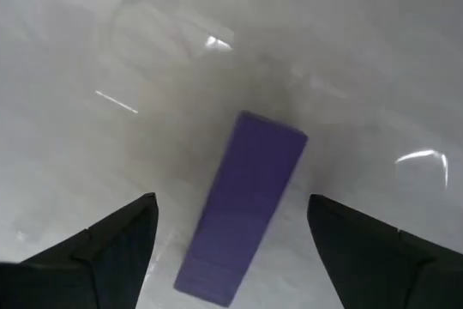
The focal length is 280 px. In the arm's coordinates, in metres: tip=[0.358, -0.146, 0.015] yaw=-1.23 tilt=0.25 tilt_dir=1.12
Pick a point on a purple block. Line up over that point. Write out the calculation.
Purple block: pixel (243, 208)
Where the gripper would land: (234, 205)
Gap right in the image ~ 0.003 m
Gap up in the image ~ 0.001 m
Image right, in the arm's axes = (cos(yaw), sin(yaw)) = (cos(-1.23), sin(-1.23)) = (0.334, -0.942)
Image up, in the arm's axes = (-sin(yaw), cos(yaw)) = (0.942, 0.334)
Move = gap right * image right + gap up * image up = 0.003 * (0.334, -0.942) + 0.001 * (0.942, 0.334) = (0.002, -0.002) m
Target = tip + move = (0.358, -0.146) + (0.002, -0.002) = (0.360, -0.148) m
Length of the move = sqrt(0.002**2 + (-0.002)**2) = 0.003 m
Lined up before the move (within 0.02 m)? 0.003 < 0.02, so yes
